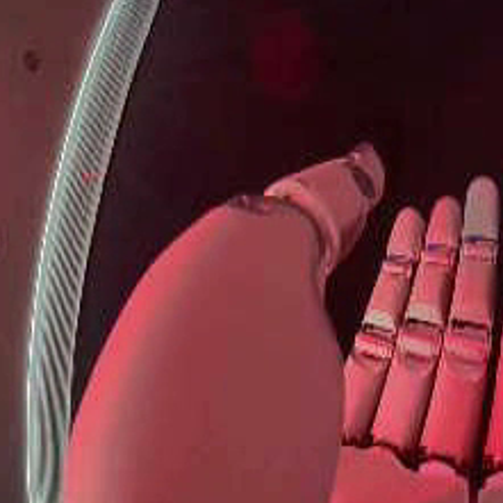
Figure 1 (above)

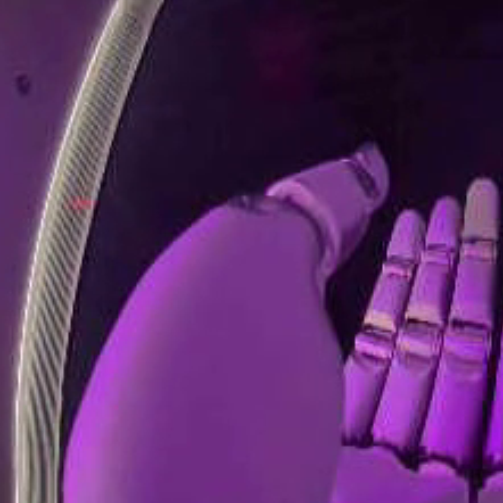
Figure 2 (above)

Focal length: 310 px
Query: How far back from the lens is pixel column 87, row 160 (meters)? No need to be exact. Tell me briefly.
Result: Close to 1.15 m.
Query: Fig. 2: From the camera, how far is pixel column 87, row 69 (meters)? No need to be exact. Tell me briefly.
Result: 1.22 m, roughly.
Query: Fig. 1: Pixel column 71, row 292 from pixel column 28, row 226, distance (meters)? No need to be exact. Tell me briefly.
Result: Estimated: 0.27 m.
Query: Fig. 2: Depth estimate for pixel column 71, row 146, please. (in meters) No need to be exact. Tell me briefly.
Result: Pixel column 71, row 146 sits about 1.14 m away.
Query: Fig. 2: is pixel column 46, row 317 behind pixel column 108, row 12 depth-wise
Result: No
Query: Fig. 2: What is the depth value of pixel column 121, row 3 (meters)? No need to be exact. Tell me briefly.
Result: Its depth is about 1.29 m.
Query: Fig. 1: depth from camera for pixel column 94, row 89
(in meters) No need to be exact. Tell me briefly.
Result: It's about 1.17 m away.
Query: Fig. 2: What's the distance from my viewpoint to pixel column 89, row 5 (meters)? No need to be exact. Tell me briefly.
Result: Its depth is about 1.22 m.
